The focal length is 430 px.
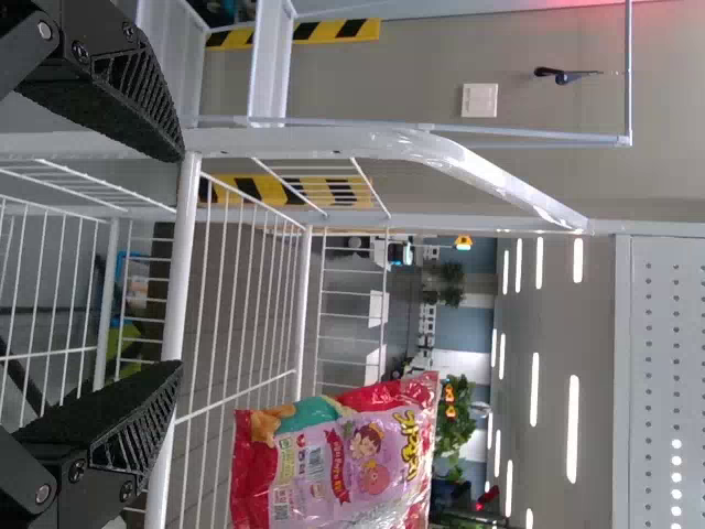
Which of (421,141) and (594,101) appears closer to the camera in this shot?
(421,141)

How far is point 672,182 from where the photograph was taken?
1344 millimetres

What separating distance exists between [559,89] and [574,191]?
1.160ft

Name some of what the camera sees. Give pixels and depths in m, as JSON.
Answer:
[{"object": "snack bag", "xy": [332, 464], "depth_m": 0.390}]

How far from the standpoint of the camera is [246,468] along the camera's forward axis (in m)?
0.362

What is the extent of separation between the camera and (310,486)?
37.5 centimetres

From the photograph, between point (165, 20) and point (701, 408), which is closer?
point (701, 408)

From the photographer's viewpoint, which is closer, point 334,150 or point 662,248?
point 334,150

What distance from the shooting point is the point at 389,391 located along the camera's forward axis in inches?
18.03

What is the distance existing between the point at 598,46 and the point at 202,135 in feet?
5.302

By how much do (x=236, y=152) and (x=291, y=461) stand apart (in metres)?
0.260

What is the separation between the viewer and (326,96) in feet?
5.393

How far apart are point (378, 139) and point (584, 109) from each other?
1461 mm

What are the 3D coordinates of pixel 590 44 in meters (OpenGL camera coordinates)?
(0.807, 0.728, -1.445)

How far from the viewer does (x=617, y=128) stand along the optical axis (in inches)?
54.93

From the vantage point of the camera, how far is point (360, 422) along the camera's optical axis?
0.409 metres

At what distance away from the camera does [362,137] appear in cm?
25.4

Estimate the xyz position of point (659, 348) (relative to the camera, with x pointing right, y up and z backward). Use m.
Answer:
(0.313, -0.090, -0.436)
